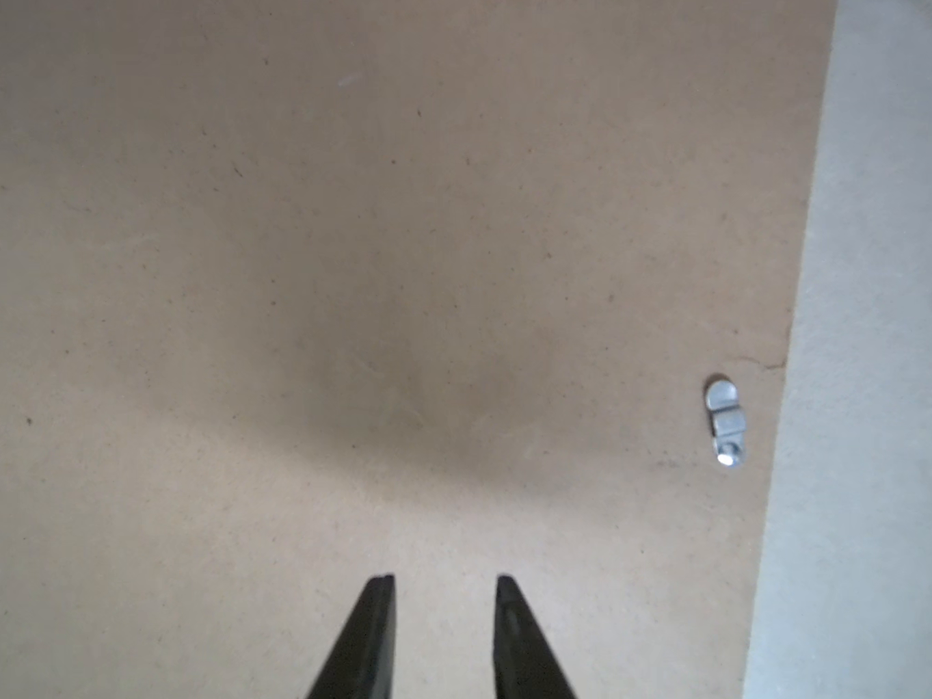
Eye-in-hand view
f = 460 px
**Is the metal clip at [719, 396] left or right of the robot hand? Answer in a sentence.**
For alignment with the metal clip at [719, 396], the direction of travel is right.

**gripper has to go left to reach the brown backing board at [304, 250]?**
Yes

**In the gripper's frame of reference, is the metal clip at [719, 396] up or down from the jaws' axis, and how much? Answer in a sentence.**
For the arm to point straight at the metal clip at [719, 396], its up/down shift in the gripper's own frame is 19 mm up.

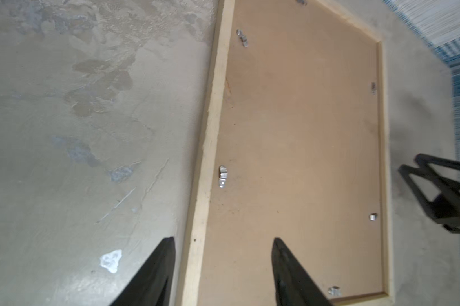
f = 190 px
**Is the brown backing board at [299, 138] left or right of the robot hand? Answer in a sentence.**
For alignment with the brown backing board at [299, 138], the direction of travel is right.

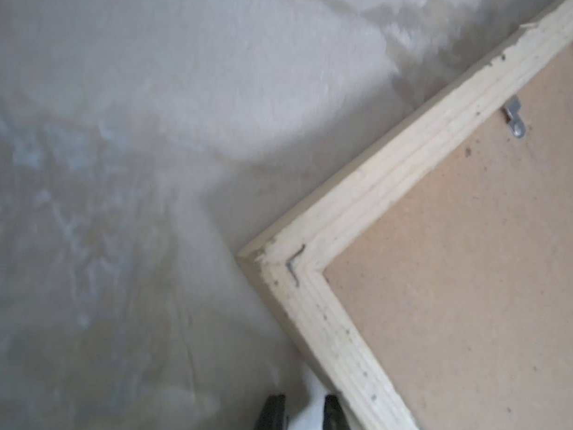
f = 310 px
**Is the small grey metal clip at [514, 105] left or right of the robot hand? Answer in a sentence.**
For alignment with the small grey metal clip at [514, 105], the direction of travel is right.

